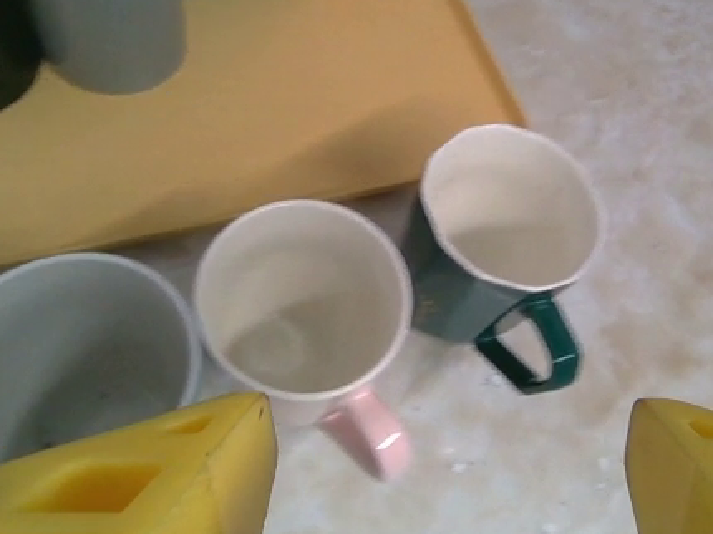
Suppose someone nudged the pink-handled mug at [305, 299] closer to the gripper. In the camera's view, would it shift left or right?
right
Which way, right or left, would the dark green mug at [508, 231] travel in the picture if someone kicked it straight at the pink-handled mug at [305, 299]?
left
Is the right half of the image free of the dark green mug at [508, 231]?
no
